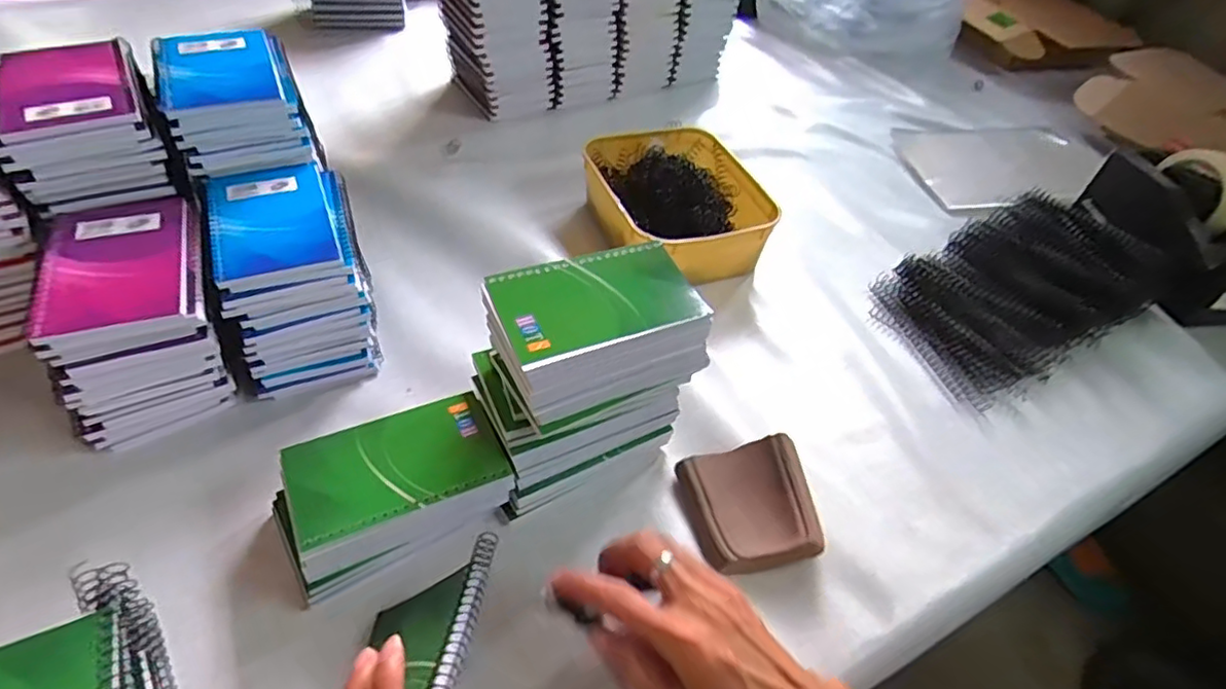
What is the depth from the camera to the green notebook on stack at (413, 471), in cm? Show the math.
Opposite edges: (288, 510), (493, 433)
True size parallel to the image plane ≈ 14.2 cm
Size in pixels = √((493 − 288)² + (510 − 433)²) = 219 px
Focal length ≈ 640 px
Distance = focal length × true size ÷ size in pixels = 640 × 14.2 ÷ 219 = 41.5 cm
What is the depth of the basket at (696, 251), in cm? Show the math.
Opposite edges: (589, 206), (778, 206)
True size parallel to the image plane ≈ 19.9 cm
Size in pixels = 778 − 589 = 189 px
Distance = focal length × true size ÷ size in pixels = 640 × 19.9 ÷ 189 = 67.4 cm
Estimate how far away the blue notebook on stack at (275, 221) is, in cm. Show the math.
Opposite edges: (209, 244), (333, 221)
True size parallel to the image plane ≈ 9.5 cm
Size in pixels = √((333 − 209)² + (244 − 221)²) = 126 px
Distance = focal length × true size ÷ size in pixels = 640 × 9.5 ÷ 126 = 48.3 cm
